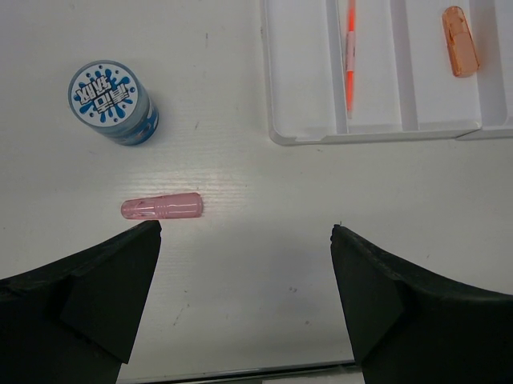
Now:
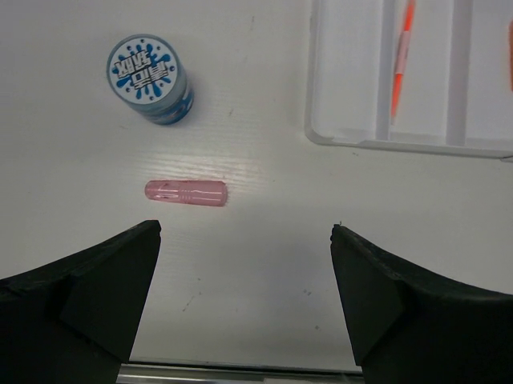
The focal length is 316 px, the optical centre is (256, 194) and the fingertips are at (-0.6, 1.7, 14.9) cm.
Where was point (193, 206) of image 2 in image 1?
[171, 220]
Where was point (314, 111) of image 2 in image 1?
[276, 115]
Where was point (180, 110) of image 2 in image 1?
[147, 129]
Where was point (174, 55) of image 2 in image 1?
[133, 77]
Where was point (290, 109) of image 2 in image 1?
[253, 115]
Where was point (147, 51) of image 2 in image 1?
[106, 76]
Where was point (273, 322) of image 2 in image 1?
[265, 323]
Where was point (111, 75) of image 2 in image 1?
[73, 103]
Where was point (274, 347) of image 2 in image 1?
[270, 348]
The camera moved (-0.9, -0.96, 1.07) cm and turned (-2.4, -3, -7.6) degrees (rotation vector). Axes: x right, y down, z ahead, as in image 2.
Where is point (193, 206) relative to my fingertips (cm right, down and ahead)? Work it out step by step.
Match in image 1: (171, 220)
Lens distortion: small, but the point shifts too little to triangulate reliably
Depth by eye ≈ 33.5 cm
Right of the camera = (x - centre x) * depth / focal length = (193 - 256) * 33.5 / 316 = -6.7 cm
Down from the camera = (y - centre y) * depth / focal length = (206 - 194) * 33.5 / 316 = 1.3 cm
From the fingertips = (right, down, depth) - fingertips = (-6.7, 1.3, 33.5) - (-0.6, 1.7, 14.9) = (-6.1, -0.4, 18.6) cm
Between the fingers? no
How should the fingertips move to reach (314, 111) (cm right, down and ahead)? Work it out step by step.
Match in image 1: (276, 115)
Lens distortion: small
Corrected for the turn = (276, 115) rotated by (2.4, 3, 7.6) degrees = (304, 105)
Disparity in x = 304 - 314 = -10 px
Pixels from centre = 304 - 256 = 48 px
Depth = (focal length * move right - pixels from centre * move ahead) / disparity = (316 * (-0.9) - 48 * 1.07) / (-10) = (-284.4 - 51.36) / (-10) = -335.76 / (-10) = 33.6 cm
Right of the camera = (x - centre x) * depth / focal length = (314 - 256) * 33.6 / 316 = 6.2 cm
Down from the camera = (y - centre y) * depth / focal length = (111 - 194) * 33.6 / 316 = -8.8 cm
From the fingertips = (right, down, depth) - fingertips = (6.2, -8.8, 33.6) - (-0.6, 1.7, 14.9) = (6.8, -10.5, 18.7) cm
Between the fingers? no
